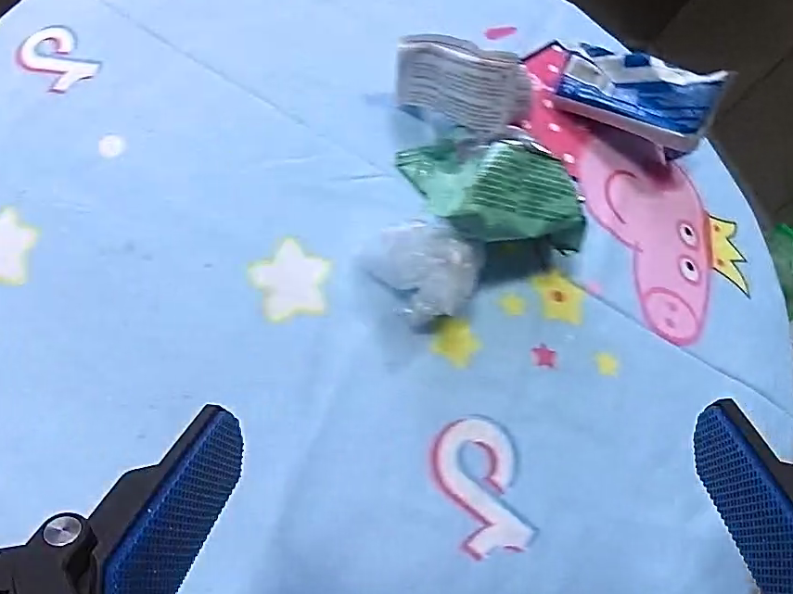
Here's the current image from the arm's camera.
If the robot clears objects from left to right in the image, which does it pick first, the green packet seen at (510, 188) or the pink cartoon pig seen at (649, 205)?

The green packet

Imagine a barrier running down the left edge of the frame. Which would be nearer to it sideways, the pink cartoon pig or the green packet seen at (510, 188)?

The green packet

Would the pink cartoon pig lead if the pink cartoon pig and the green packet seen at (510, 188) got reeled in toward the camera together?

No

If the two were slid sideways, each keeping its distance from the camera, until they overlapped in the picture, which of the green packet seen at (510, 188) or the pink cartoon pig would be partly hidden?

The pink cartoon pig

